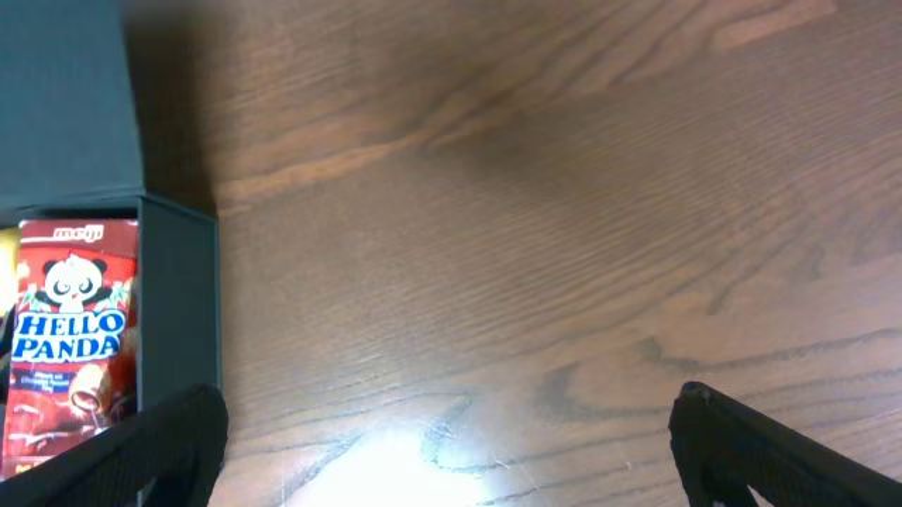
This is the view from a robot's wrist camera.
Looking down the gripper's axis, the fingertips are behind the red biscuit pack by 0.141 m.
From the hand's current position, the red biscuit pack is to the left.
